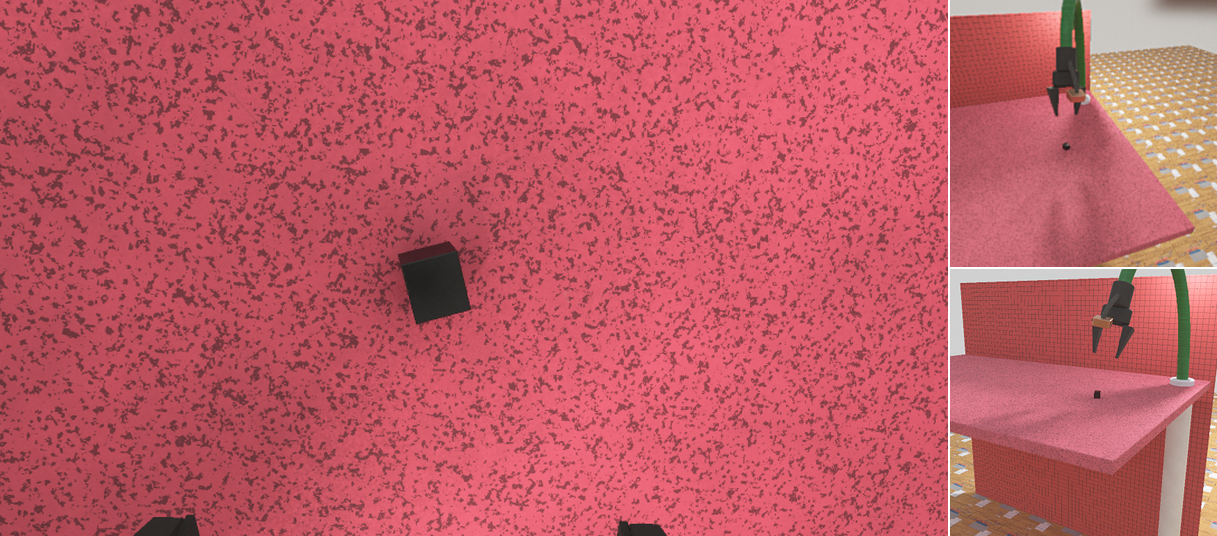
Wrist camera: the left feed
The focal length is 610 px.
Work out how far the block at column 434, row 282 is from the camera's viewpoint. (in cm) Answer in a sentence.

That's 20.6 centimeters.

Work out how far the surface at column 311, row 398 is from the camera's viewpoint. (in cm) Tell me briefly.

22.9 centimeters from the camera.

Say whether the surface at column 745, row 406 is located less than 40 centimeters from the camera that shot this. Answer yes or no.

yes

